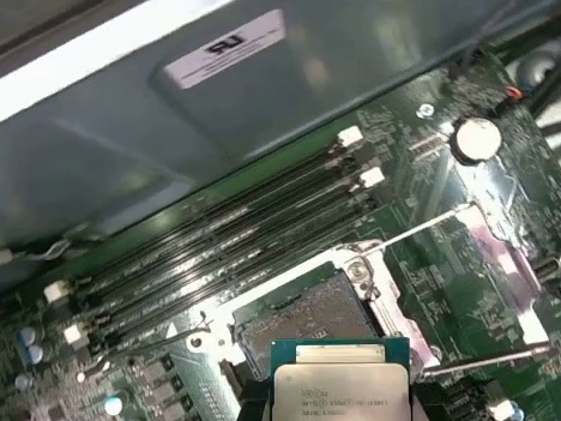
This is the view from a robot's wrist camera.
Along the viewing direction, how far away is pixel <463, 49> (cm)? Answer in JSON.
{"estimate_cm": 21.9}
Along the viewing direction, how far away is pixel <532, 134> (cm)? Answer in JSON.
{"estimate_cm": 21.9}
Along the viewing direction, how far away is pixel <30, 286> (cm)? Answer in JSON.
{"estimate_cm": 23.6}
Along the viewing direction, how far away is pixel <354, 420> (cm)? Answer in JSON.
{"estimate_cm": 14.1}
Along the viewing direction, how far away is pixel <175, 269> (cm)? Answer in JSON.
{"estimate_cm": 22.8}
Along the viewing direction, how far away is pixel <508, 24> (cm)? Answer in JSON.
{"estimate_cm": 21.9}
